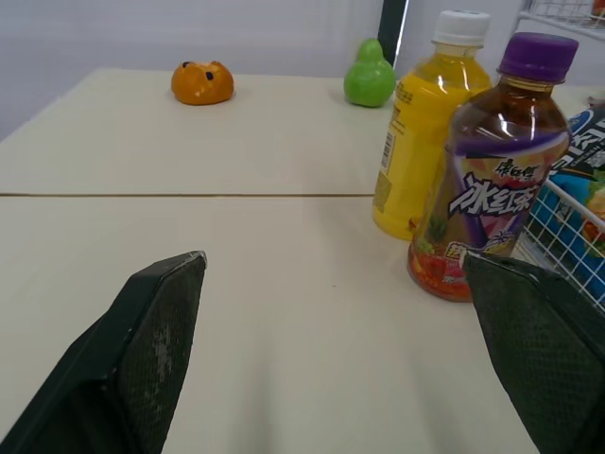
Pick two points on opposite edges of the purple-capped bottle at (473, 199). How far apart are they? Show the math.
Real size ~ 15.3 cm
Endpoints: (425, 289), (561, 37)
Size in the image = sqrt((561 - 425)**2 + (289 - 37)**2) = 286 px
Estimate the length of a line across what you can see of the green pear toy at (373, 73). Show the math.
Real size ~ 7.6 cm
Endpoints: (358, 105), (383, 54)
Size in the image = sqrt((383 - 358)**2 + (105 - 54)**2) = 57 px
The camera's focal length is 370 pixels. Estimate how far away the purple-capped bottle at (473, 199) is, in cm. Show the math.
Depth = focal length * real size / size in the image = 370 * 15.3 / 286 = 19.8 cm
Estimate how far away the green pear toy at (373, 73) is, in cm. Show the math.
Depth = focal length * real size / size in the image = 370 * 7.6 / 57 = 49.3 cm
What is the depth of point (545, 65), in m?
0.170
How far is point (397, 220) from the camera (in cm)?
28.4
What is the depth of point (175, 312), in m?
0.079
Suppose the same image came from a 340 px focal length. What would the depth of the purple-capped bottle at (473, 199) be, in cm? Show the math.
Depth = focal length * real size / size in the image = 340 * 15.3 / 286 = 18.2 cm
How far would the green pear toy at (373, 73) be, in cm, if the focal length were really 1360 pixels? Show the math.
Depth = focal length * real size / size in the image = 1360 * 7.6 / 57 = 181.3 cm
